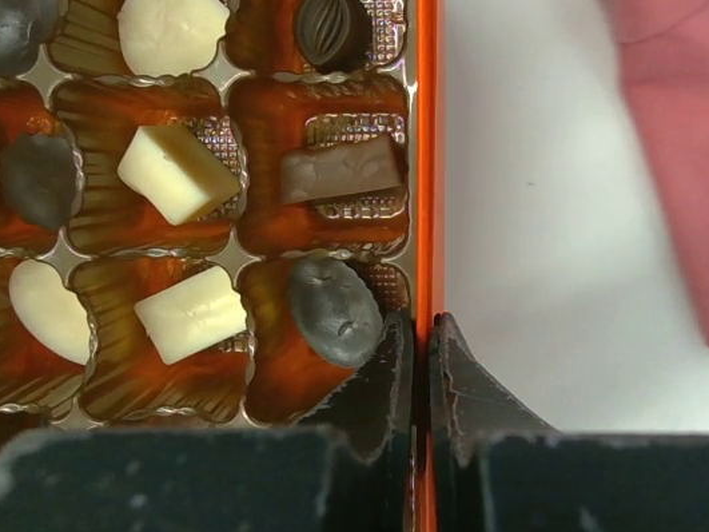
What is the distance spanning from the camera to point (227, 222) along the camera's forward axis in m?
0.17

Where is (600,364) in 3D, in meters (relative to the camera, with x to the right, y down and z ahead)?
(0.092, 0.037, 0.205)

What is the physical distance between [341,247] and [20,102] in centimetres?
9.7

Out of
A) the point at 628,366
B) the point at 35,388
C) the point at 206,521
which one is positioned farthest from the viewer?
the point at 628,366

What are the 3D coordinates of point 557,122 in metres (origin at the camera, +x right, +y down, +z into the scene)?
(0.071, -0.050, 0.193)

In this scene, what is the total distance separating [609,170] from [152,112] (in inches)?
5.84

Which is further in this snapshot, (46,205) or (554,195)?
(554,195)

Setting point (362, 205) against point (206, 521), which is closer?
point (206, 521)

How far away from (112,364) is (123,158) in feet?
0.19

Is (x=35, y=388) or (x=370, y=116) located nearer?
(x=370, y=116)

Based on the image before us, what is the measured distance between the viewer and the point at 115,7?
0.17m

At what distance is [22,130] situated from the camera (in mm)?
178

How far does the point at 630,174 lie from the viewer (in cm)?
19.4

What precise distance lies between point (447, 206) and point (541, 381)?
0.242ft

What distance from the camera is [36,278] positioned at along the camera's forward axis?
178mm

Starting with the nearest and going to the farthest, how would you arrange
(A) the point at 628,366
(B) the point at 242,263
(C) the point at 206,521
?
(C) the point at 206,521 < (B) the point at 242,263 < (A) the point at 628,366

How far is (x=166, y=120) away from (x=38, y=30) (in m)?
0.04

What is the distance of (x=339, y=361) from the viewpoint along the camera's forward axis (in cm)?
15.6

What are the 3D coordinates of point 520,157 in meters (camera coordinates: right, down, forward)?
(0.058, -0.038, 0.195)

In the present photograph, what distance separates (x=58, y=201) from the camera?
170 millimetres

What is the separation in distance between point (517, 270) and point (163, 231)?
11.7 cm

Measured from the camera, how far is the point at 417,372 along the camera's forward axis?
0.10m

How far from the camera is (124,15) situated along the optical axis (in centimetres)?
16.5
